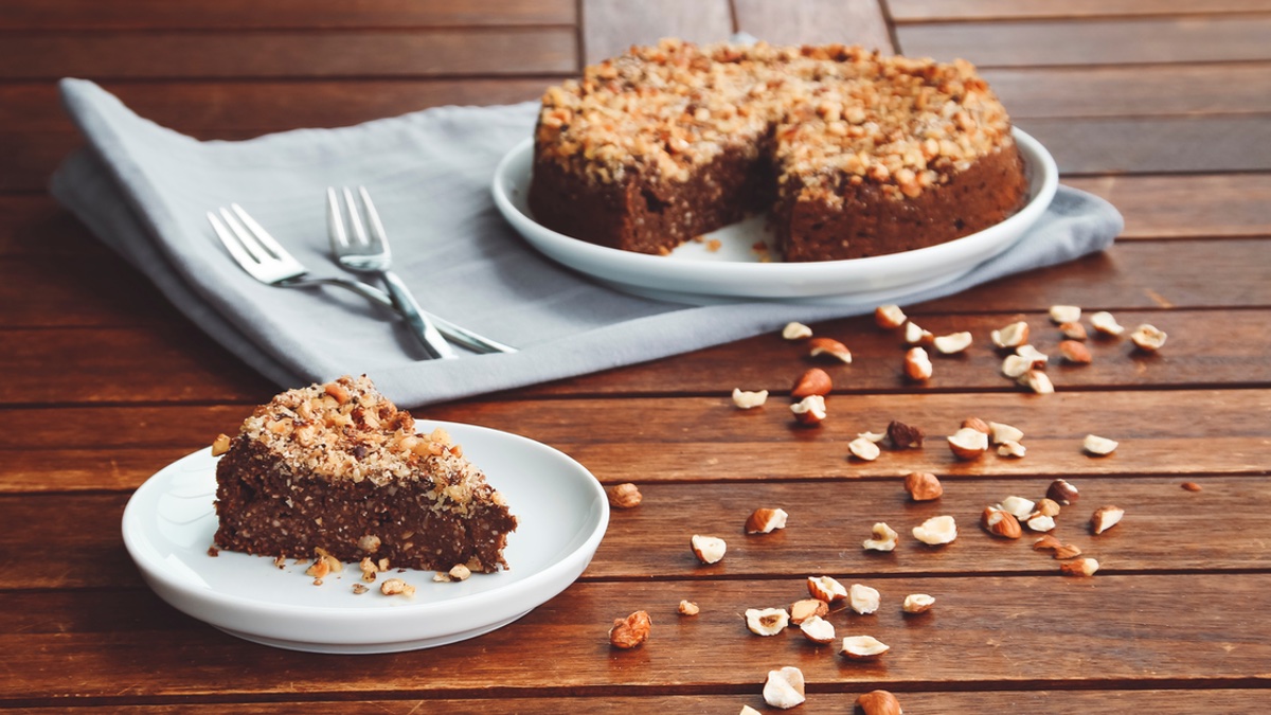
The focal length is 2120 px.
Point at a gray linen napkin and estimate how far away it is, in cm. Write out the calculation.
Position in the image: (432, 247)
Edges: (51, 185), (1104, 247)
Span in pixels = √((1104 - 51)² + (247 - 185)²) = 1055 px
Physical span ≈ 47.9 cm
Depth = focal length × physical span / span in pixels = 2120 × 47.9 / 1055 = 96.3 cm
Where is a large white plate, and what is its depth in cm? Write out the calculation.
Position in the image: (748, 266)
Edges: (530, 244), (1044, 209)
Span in pixels = √((1044 - 530)² + (244 - 209)²) = 515 px
Physical span ≈ 22.4 cm
Depth = focal length × physical span / span in pixels = 2120 × 22.4 / 515 = 92.2 cm
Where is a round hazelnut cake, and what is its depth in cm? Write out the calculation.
Position in the image: (773, 150)
Edges: (536, 146), (1017, 154)
Span in pixels = √((1017 - 536)² + (154 - 146)²) = 481 px
Physical span ≈ 21.8 cm
Depth = focal length × physical span / span in pixels = 2120 × 21.8 / 481 = 96.1 cm
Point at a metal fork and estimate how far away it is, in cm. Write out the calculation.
Position in the image: (297, 275)
Edges: (208, 219), (513, 352)
Span in pixels = √((513 - 208)² + (352 - 219)²) = 333 px
Physical span ≈ 14.8 cm
Depth = focal length × physical span / span in pixels = 2120 × 14.8 / 333 = 94.2 cm
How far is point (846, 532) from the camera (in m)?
0.78
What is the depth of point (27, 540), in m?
0.77
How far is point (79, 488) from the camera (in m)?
0.80
